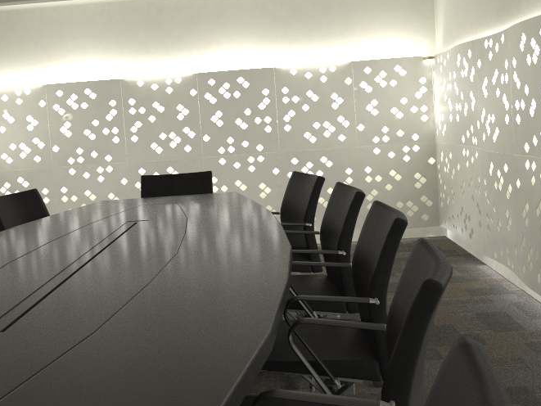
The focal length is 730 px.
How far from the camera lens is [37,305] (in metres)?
1.66

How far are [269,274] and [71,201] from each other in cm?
414

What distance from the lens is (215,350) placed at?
126 cm

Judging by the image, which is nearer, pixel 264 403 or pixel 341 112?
pixel 264 403

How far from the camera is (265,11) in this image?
18.4 feet

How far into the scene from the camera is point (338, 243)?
2.66 meters

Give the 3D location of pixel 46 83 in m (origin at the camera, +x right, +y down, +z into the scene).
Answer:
(-1.79, -0.96, 5.68)

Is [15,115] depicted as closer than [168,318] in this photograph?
No

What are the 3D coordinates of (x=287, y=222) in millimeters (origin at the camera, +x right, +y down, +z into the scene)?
(85, 96, 3670)

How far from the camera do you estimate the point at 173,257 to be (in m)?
2.14

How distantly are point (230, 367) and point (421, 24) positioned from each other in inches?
193

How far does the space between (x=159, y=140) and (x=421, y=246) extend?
4.20 meters

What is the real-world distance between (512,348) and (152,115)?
132 inches

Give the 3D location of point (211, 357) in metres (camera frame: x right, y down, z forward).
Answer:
(-0.10, 0.26, 1.23)

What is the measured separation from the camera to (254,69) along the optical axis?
5510mm

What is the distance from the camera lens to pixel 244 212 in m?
3.02

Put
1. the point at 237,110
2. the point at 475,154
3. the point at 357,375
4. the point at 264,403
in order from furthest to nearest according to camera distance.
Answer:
the point at 237,110
the point at 475,154
the point at 357,375
the point at 264,403

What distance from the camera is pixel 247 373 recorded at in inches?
46.1

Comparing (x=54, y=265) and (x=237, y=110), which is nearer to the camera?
(x=54, y=265)

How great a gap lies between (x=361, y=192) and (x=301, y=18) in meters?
3.29

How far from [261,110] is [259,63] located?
393 millimetres

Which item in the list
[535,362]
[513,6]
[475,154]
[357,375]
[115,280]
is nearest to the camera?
[115,280]

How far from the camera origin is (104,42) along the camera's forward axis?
5642mm
